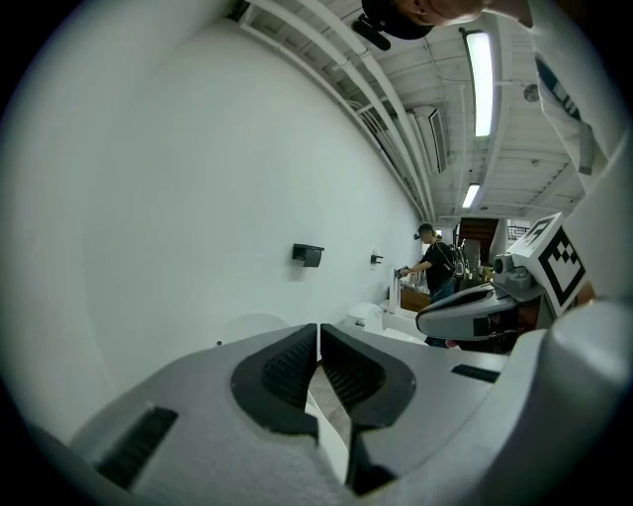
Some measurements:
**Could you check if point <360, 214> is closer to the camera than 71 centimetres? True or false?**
false

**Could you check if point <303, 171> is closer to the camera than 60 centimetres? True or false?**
false

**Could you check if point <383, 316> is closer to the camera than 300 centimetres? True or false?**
true

